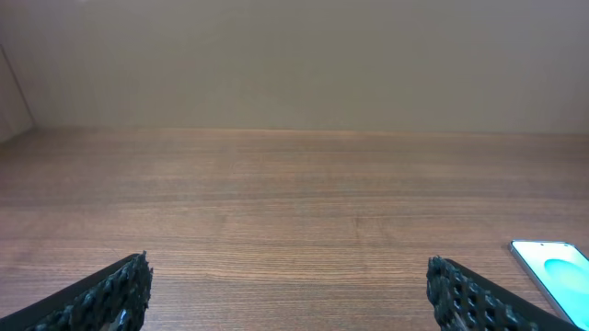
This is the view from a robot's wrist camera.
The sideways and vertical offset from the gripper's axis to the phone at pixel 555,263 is 27.8 cm right and 15.9 cm down.
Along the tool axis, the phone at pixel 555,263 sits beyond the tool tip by 16.7 cm.
